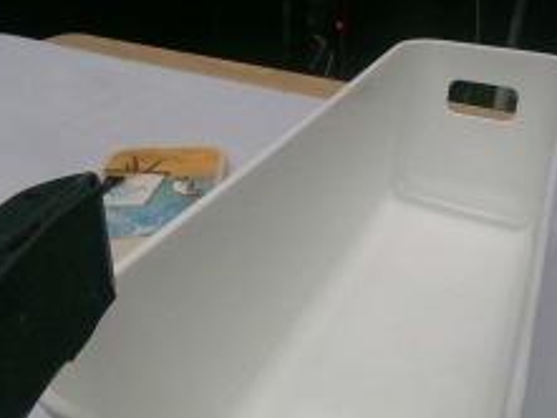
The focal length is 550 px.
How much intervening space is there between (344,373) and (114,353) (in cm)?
11.2

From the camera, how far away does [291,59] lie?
1991 mm

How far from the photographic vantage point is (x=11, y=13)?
1.456 meters

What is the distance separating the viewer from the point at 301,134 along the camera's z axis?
0.211m

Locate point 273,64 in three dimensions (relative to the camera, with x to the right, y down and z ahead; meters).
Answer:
(-0.013, -0.487, 1.824)

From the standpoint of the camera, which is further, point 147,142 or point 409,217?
point 147,142

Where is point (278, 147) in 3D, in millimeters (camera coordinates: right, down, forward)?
(0, -22, 197)

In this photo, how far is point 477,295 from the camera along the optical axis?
0.266m

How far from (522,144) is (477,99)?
1.591 meters

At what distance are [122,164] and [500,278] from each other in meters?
0.241

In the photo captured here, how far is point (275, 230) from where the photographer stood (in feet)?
0.696

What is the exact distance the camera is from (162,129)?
44.0cm

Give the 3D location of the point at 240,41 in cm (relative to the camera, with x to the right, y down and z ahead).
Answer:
(-11.3, -51.8, 168.1)

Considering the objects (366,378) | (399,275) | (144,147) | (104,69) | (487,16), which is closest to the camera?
(366,378)

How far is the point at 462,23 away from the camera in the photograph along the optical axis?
5.587 feet

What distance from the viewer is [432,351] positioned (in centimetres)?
23.8

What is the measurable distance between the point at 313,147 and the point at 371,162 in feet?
0.264

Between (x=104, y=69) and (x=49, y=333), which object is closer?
(x=49, y=333)

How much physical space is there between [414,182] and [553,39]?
150.3cm

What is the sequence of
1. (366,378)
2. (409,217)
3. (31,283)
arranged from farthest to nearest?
(409,217)
(366,378)
(31,283)

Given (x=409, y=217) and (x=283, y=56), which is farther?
(x=283, y=56)

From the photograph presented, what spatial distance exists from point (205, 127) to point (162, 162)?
0.086 meters

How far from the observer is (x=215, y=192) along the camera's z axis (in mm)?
172
